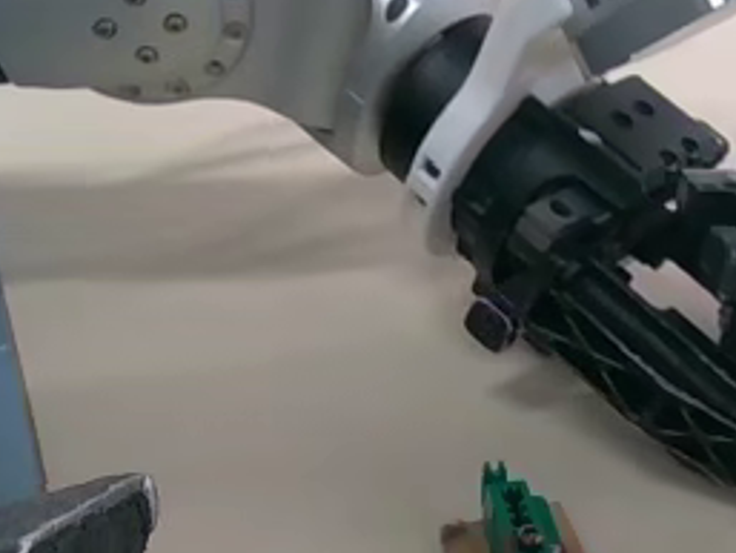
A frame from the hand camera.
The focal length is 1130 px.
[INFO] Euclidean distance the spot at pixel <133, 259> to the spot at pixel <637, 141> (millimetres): 151
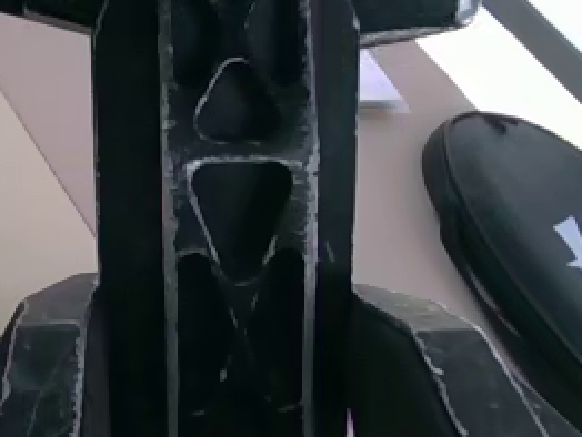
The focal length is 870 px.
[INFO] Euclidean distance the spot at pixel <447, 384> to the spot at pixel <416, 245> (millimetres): 426
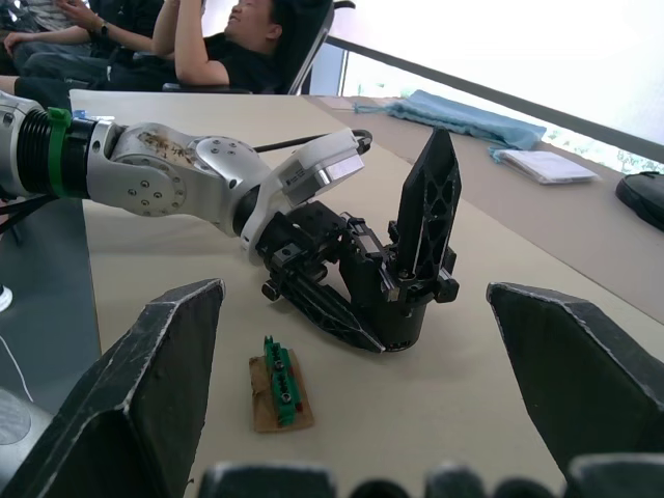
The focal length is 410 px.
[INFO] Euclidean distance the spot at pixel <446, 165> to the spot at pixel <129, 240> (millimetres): 255
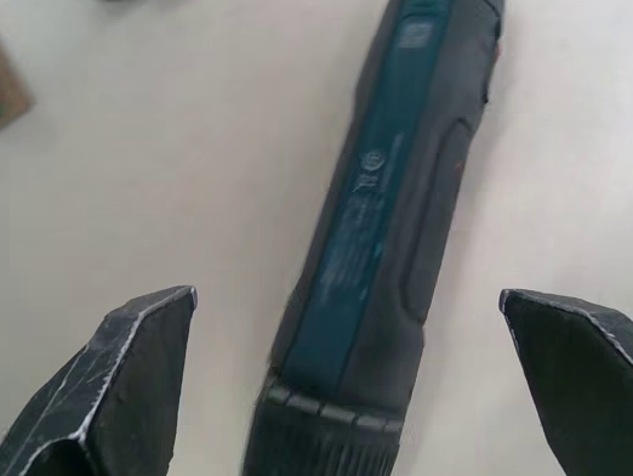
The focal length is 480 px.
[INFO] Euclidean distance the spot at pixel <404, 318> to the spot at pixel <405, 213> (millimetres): 25
